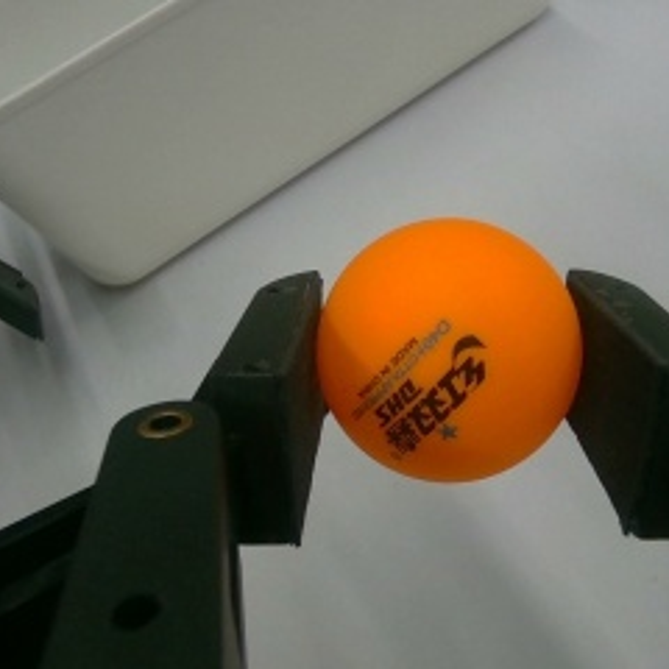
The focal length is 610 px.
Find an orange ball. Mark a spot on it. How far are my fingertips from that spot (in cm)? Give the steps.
Where the fingertips would meet: pixel (448, 369), depth ≈ 11.2 cm
Orange ball: pixel (447, 347), depth ≈ 8.0 cm
Forward = object depth − fingertip depth = 8.0 − 11.2 = -3.2 cm
Right of the fingertips ≈ -0.3 cm
Down from the fingertips ≈ -0.5 cm
Total distance = √(forward² + right² + down²) = √((-3.2)² + (-0.3)² + (-0.5)²) = 3.3 cm
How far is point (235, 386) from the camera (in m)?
0.07
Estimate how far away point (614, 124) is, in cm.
25.8
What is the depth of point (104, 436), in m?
0.23
